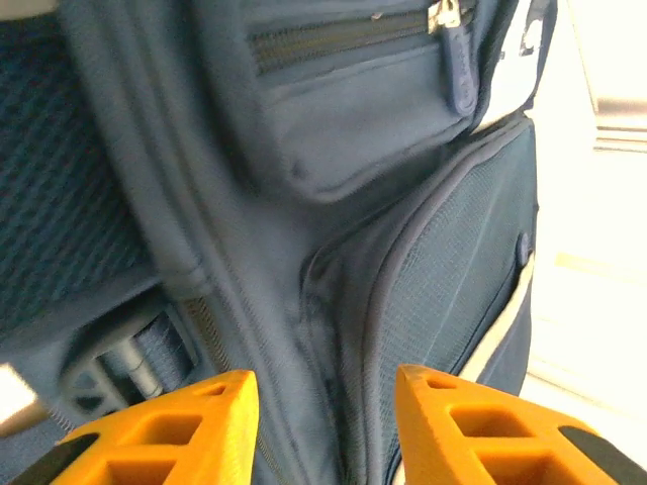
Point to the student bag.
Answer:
[426, 264]

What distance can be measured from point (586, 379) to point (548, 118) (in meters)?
0.48

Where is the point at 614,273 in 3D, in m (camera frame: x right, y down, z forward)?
(0.521, 0.059, 0.689)

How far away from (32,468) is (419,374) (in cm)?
6.9

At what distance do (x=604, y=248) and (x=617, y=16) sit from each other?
37.9 cm

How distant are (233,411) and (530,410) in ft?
0.17

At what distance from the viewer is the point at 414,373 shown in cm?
8.4

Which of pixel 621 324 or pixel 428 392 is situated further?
pixel 621 324

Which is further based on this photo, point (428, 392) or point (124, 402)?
point (124, 402)

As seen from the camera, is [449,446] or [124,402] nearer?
[449,446]

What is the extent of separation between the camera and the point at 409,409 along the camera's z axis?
3.08 inches

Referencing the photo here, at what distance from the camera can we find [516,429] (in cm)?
6.5

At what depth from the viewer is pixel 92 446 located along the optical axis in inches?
2.40

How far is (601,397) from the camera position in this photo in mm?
665

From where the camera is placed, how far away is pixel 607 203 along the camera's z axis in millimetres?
716

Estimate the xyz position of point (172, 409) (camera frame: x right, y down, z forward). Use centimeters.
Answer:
(-2.7, 3.1, 7.2)

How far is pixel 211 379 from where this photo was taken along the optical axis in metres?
0.09

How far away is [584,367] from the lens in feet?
2.26
